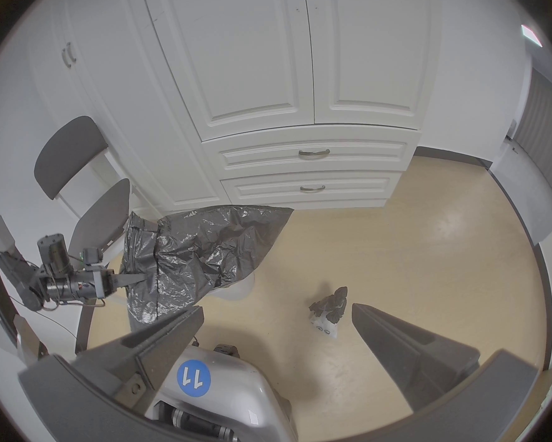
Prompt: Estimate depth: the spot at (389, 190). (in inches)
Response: 26.3 in.

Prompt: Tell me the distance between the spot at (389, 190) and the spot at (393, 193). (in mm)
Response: 224 mm.

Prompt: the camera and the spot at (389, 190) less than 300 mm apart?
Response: No.

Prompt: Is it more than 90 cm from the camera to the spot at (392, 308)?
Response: No.

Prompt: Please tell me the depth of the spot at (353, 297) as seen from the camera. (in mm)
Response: 556 mm.

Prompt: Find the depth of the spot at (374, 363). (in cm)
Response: 40.8 cm.

